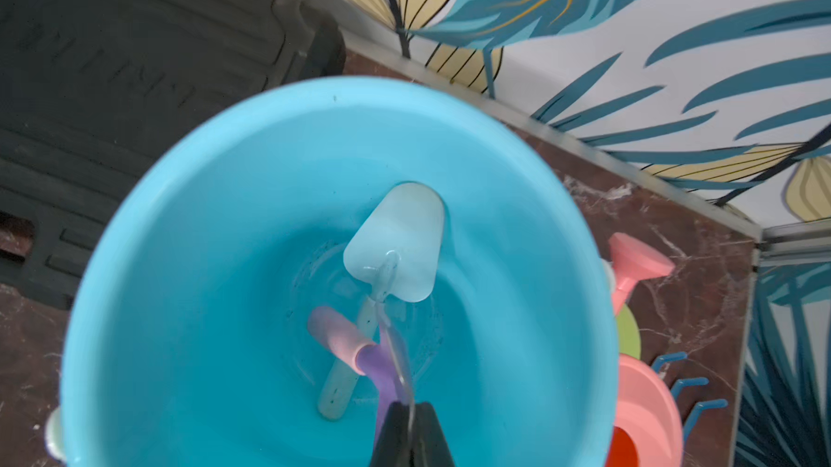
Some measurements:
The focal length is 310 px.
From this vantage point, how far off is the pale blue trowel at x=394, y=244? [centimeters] 23.0 cm
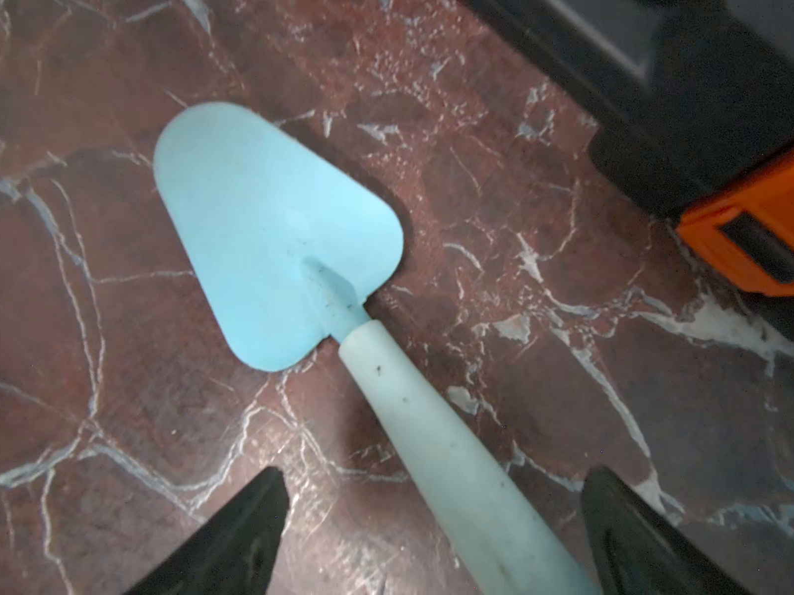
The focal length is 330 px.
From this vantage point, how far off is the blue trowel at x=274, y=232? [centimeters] 13.0 cm
